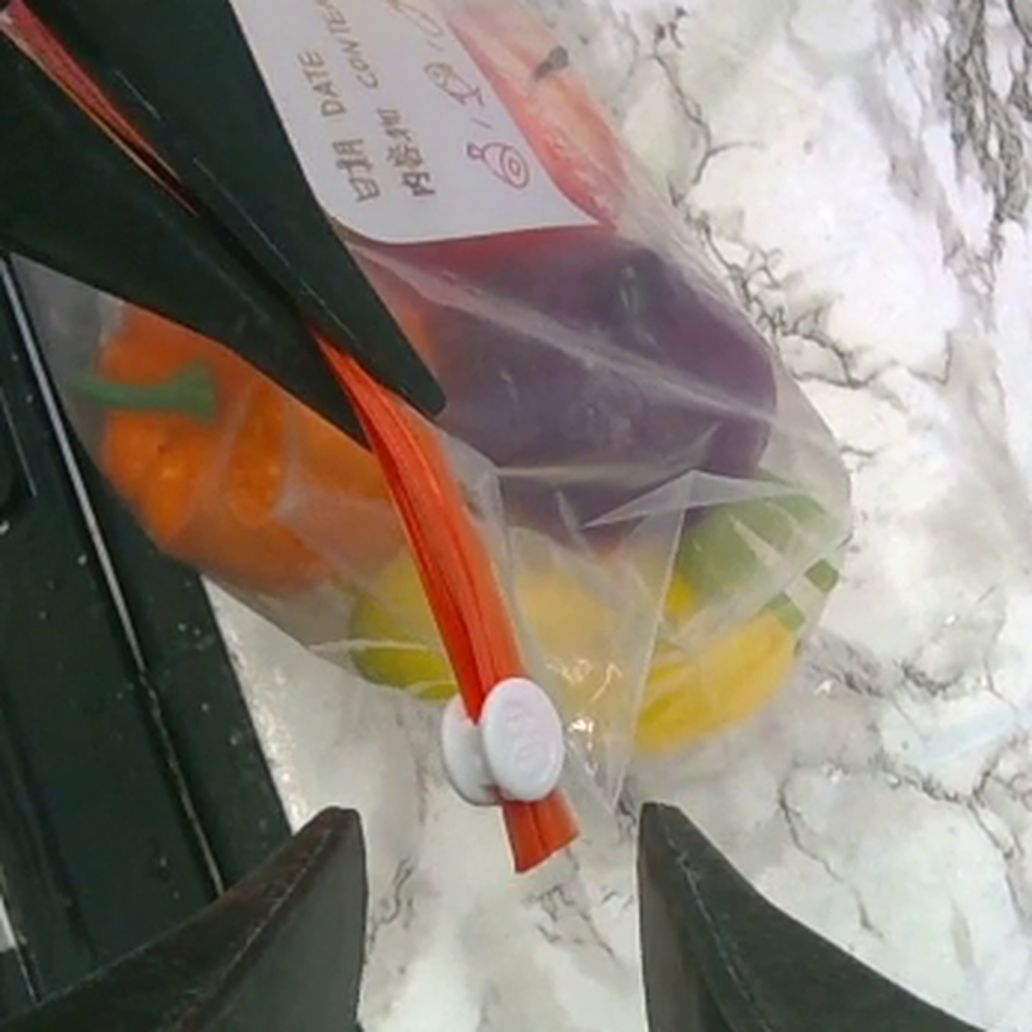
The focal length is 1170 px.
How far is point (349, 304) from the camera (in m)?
0.148
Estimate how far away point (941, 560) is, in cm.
37.5
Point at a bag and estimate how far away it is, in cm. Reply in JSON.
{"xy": [646, 477], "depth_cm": 22.1}
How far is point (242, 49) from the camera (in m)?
0.123
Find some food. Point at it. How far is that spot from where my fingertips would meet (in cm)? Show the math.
Where the fingertips would meet: pixel (498, 830), depth ≈ 14.9 cm
Food: pixel (629, 379), depth ≈ 21.8 cm
Forward = object depth - fingertip depth = 21.8 - 14.9 = 6.9 cm
Right of the fingertips ≈ 2.1 cm
Down from the fingertips ≈ -7.5 cm
Total distance = √(forward² + right² + down²) = √(6.9² + 2.1² + (-7.5)²) = 10.4 cm
